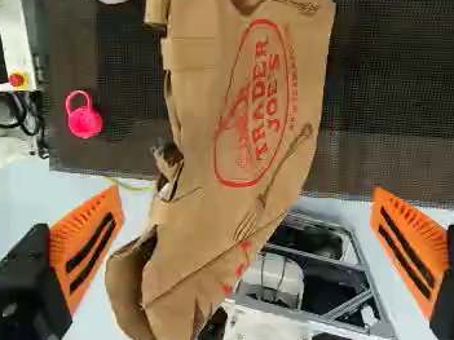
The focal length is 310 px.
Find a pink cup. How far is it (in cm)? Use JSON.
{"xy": [84, 119], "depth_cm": 53.7}
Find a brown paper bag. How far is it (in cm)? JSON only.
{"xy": [242, 5], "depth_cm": 26.2}
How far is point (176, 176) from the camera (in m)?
0.216
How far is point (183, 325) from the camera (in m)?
0.256
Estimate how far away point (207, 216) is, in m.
0.306
